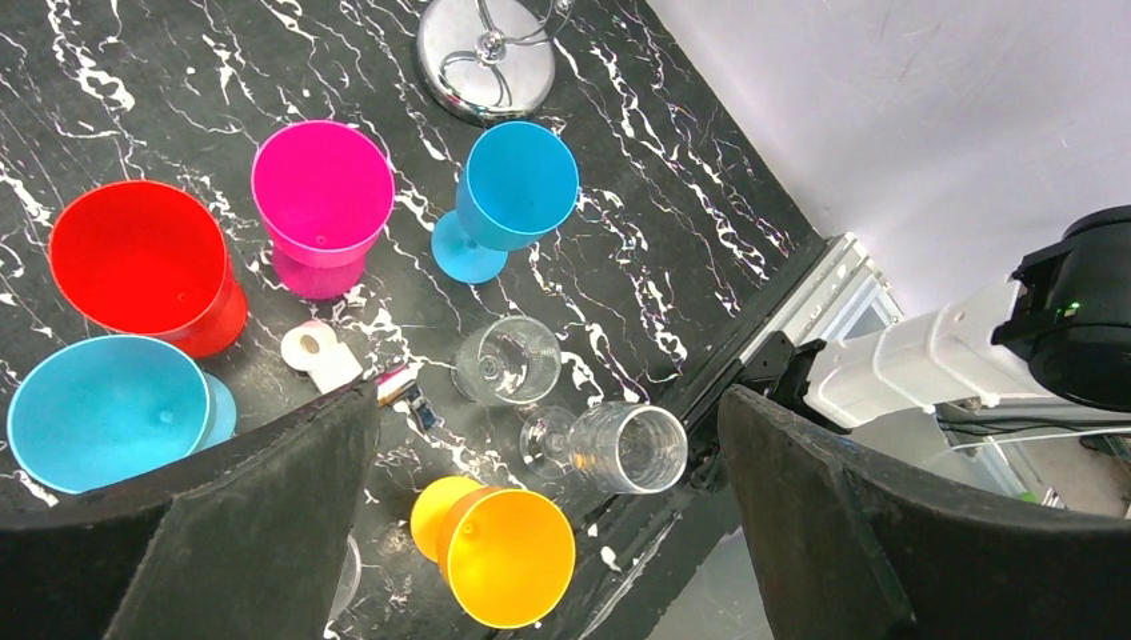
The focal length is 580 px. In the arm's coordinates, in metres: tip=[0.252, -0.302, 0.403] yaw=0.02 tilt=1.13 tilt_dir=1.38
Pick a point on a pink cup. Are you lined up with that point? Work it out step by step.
Pink cup: pixel (323, 190)
Where the gripper would land if lowered vertically: (373, 430)
Offset right in the image ~ -0.057 m
Offset up in the image ~ 0.166 m
Image right, in the arm's axes = (cos(yaw), sin(yaw)) = (cos(0.02), sin(0.02)) = (1.000, 0.020)
Image up, in the arm's axes = (-sin(yaw), cos(yaw)) = (-0.020, 1.000)
Move = offset right * image right + offset up * image up = -0.057 * (1.000, 0.020) + 0.166 * (-0.020, 1.000) = (-0.060, 0.165) m
New position = tip + move = (0.252, -0.302) + (-0.060, 0.165) = (0.192, -0.137) m
Distance to move = sqrt((-0.060)**2 + 0.165**2) = 0.176 m
Lined up (within 0.02 m)? 0.176 >= 0.02, so no
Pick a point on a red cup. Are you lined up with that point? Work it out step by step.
Red cup: pixel (139, 260)
Where the gripper would land if lowered vertically: (373, 430)
Offset right in the image ~ -0.160 m
Offset up in the image ~ 0.100 m
Image right, in the arm's axes = (cos(yaw), sin(yaw)) = (cos(0.02), sin(0.02)) = (1.000, 0.020)
Image up, in the arm's axes = (-sin(yaw), cos(yaw)) = (-0.020, 1.000)
Move = offset right * image right + offset up * image up = -0.160 * (1.000, 0.020) + 0.100 * (-0.020, 1.000) = (-0.162, 0.097) m
New position = tip + move = (0.252, -0.302) + (-0.162, 0.097) = (0.090, -0.205) m
Distance to move = sqrt((-0.162)**2 + 0.097**2) = 0.189 m
Lined up (within 0.02 m)? 0.189 >= 0.02, so no
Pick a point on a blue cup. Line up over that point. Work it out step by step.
Blue cup: pixel (516, 192)
Where the gripper would land if lowered vertically: (373, 430)
Offset right in the image ~ 0.089 m
Offset up in the image ~ 0.187 m
Image right, in the arm's axes = (cos(yaw), sin(yaw)) = (cos(0.02), sin(0.02)) = (1.000, 0.020)
Image up, in the arm's axes = (-sin(yaw), cos(yaw)) = (-0.020, 1.000)
Move = offset right * image right + offset up * image up = 0.089 * (1.000, 0.020) + 0.187 * (-0.020, 1.000) = (0.085, 0.189) m
New position = tip + move = (0.252, -0.302) + (0.085, 0.189) = (0.337, -0.113) m
Distance to move = sqrt(0.085**2 + 0.189**2) = 0.207 m
Lined up before moving (within 0.02 m)? 0.207 >= 0.02, so no
